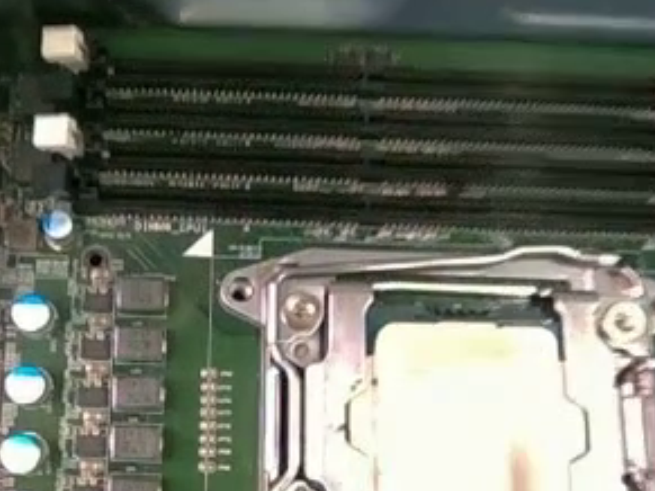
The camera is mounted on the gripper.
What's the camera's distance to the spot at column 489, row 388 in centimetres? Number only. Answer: 19.4
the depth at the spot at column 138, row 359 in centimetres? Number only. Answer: 18.5
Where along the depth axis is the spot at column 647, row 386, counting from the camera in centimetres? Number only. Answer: 20.3
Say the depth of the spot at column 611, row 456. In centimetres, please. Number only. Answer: 19.7
